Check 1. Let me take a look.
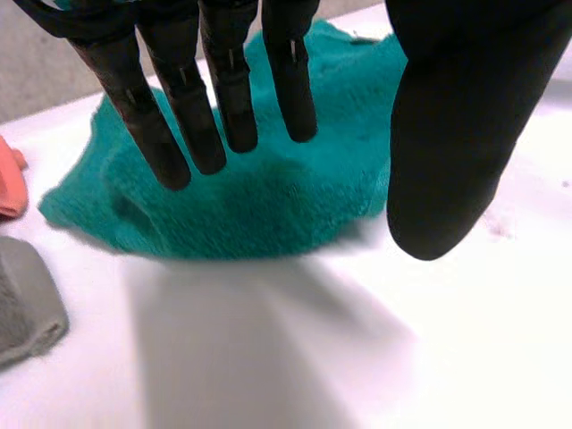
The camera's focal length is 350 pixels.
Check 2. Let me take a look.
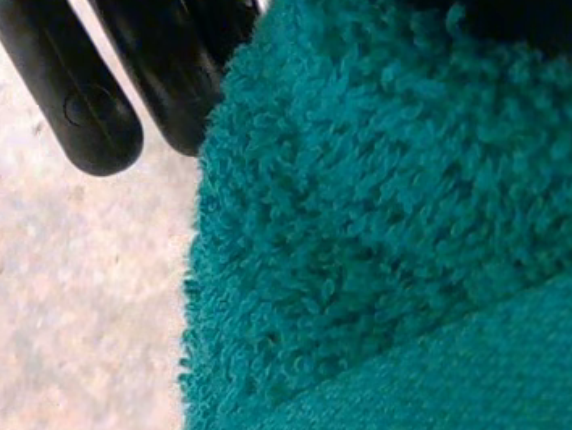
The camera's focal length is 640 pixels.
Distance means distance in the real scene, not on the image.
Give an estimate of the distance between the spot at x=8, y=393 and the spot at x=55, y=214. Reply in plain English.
I'd say 19.8 centimetres.
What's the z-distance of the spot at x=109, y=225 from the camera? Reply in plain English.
Maybe 71.9 centimetres.
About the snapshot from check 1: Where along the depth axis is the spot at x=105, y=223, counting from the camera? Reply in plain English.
The depth is 23.9 centimetres.
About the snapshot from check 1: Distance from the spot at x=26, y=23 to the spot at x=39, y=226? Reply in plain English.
About 48.5 centimetres, straight-line.
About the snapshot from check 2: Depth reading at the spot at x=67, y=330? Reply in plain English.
It's 70.8 centimetres away.
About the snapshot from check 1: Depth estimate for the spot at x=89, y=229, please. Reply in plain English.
About 24.3 centimetres from the camera.
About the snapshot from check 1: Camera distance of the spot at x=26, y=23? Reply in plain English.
Its depth is about 55.3 centimetres.
